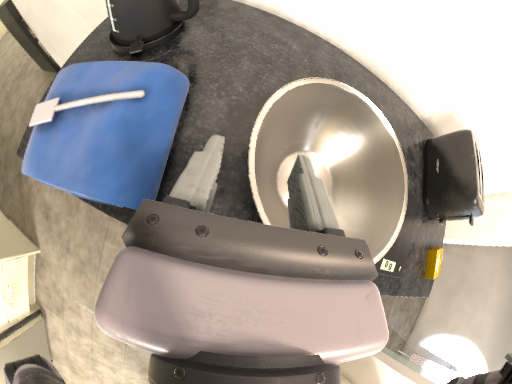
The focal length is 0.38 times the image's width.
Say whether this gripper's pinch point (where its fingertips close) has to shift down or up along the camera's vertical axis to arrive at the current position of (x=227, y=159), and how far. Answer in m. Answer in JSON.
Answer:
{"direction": "up", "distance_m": 0.027}

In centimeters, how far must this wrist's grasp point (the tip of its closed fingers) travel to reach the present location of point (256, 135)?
5.1

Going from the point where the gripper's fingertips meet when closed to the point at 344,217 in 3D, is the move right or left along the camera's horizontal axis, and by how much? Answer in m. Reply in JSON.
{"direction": "right", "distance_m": 0.153}

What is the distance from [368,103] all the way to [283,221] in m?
0.227

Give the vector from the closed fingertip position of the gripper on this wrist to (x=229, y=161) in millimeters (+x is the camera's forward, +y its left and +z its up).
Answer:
(154, 44, 23)

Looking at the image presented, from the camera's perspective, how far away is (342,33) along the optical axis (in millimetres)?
367

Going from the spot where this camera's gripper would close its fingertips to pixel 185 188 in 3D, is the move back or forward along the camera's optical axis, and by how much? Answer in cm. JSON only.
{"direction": "back", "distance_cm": 6.4}

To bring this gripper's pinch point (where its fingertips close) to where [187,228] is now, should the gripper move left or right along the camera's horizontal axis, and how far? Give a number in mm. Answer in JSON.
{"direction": "left", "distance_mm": 24}

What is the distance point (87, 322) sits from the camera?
826 mm

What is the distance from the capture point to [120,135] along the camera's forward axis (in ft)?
0.668

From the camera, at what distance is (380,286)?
36.7cm

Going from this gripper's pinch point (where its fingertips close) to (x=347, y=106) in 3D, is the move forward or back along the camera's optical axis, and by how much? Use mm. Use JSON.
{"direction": "forward", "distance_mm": 112}

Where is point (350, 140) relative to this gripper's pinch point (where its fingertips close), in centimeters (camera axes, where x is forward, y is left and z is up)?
(16.0, -16.8, 6.7)

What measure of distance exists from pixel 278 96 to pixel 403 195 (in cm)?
24.1

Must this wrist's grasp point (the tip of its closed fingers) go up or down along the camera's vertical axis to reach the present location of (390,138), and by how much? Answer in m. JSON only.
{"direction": "up", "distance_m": 0.062}

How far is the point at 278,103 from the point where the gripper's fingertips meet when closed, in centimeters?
10.9

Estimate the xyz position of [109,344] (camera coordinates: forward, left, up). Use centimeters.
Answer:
(84.8, 112.3, -116.9)

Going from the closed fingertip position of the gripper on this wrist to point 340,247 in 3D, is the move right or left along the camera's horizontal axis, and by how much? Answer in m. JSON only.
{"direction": "right", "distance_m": 0.032}

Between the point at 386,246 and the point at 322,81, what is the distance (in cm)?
24.5

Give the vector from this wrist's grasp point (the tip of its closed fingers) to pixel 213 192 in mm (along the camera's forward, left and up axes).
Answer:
(-26, 29, -25)
